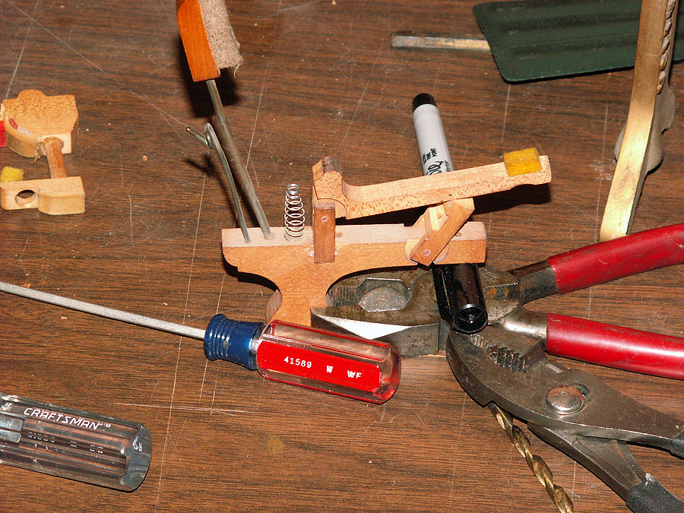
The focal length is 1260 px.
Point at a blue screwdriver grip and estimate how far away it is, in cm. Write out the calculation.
Pixel: (232, 340)
Endpoints: (204, 332), (255, 355)
Size in pixels = √((255 − 204)² + (355 − 332)²) = 56 px
Actual size ≈ 2.0 cm
Depth = focal length × actual size ÷ size in pixels = 1260 × 2.0 ÷ 56 = 45.0 cm
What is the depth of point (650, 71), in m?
0.474
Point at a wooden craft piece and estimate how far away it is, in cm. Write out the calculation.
Pixel: (349, 259)
Endpoints: (231, 264), (484, 241)
Size in pixels = √((484 − 231)² + (264 − 241)²) = 254 px
Actual size ≈ 9.0 cm
Depth = focal length × actual size ÷ size in pixels = 1260 × 9.0 ÷ 254 = 44.6 cm
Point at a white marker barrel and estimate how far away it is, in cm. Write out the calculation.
Pixel: (431, 136)
Endpoints: (421, 93), (438, 172)
Size in pixels = √((438 − 421)² + (172 − 93)²) = 81 px
Actual size ≈ 3.2 cm
Depth = focal length × actual size ÷ size in pixels = 1260 × 3.2 ÷ 81 = 49.8 cm
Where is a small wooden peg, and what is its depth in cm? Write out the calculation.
Pixel: (438, 229)
Endpoints: (411, 259), (469, 197)
Size in pixels = √((469 − 411)² + (259 − 197)²) = 85 px
Actual size ≈ 2.9 cm
Depth = focal length × actual size ÷ size in pixels = 1260 × 2.9 ÷ 85 = 43.0 cm
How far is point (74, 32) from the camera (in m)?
0.576
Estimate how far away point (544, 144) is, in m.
0.530
